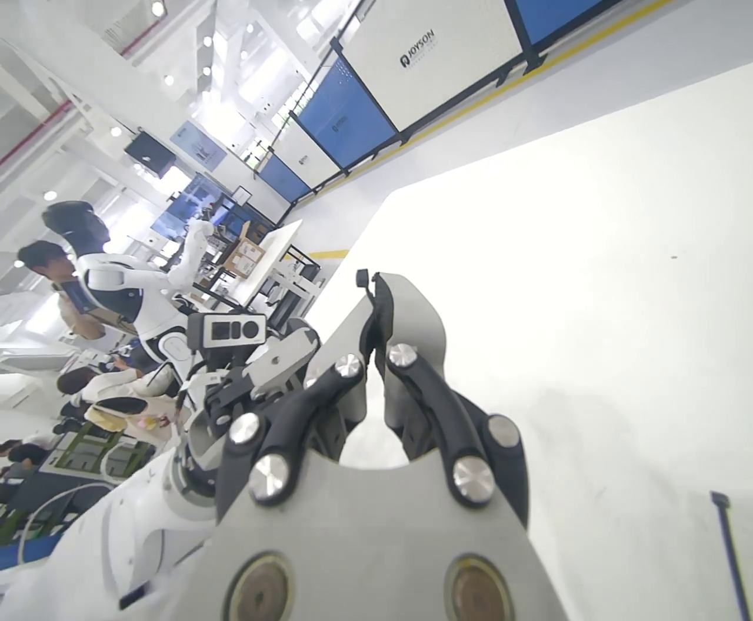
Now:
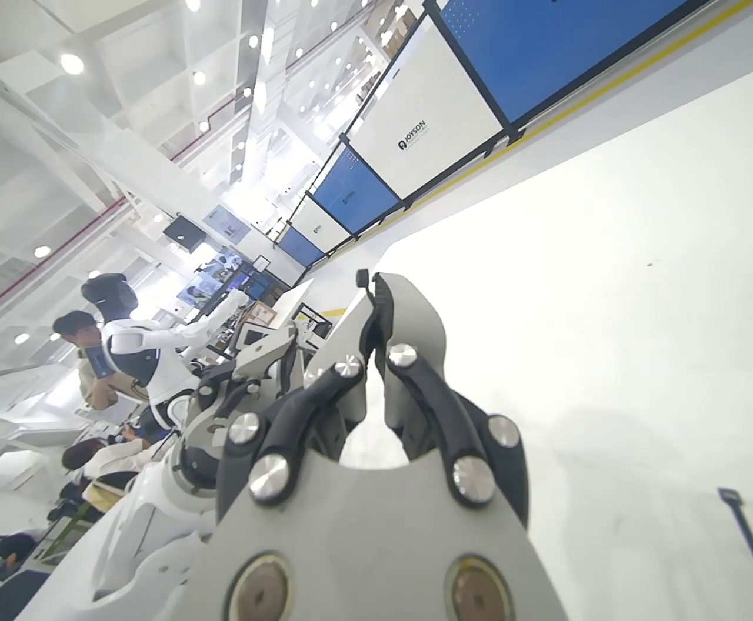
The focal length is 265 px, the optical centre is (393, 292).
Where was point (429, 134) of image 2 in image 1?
[437, 49]
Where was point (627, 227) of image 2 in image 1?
[653, 211]
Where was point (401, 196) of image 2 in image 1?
[398, 127]
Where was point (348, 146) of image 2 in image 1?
[341, 56]
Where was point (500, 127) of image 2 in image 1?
[519, 48]
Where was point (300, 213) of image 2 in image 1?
[284, 139]
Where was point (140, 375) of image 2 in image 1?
[125, 311]
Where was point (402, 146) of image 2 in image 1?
[405, 62]
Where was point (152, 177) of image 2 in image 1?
[104, 80]
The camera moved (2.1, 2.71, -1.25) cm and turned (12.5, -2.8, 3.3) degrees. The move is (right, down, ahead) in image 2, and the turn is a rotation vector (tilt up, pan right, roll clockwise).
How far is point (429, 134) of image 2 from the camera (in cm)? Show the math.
Match in image 1: (437, 49)
Lens distortion: small
Without the rotation = (437, 49) rotated by (-12.5, 2.8, -3.3) degrees = (432, 136)
Shift in x = 432 - 429 = 3 px, too small to triangulate
Depth by eye ≈ 246.2 cm
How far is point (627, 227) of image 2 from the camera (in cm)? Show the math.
Match in image 1: (653, 211)
Lens distortion: small
Without the rotation = (653, 211) rotated by (-12.5, 2.8, -3.3) degrees = (662, 254)
Shift in x = 662 - 627 = 35 px
Pixels from centre = 662 - 393 = 269 px
Depth = (focal length × move right - pixels from centre × move ahead) / shift = (265 × 2.1 - 269 × (-1.25)) / 35 = (556.5 - (-336.25)) / 35 = 892.75 / 35 = 25.5 cm
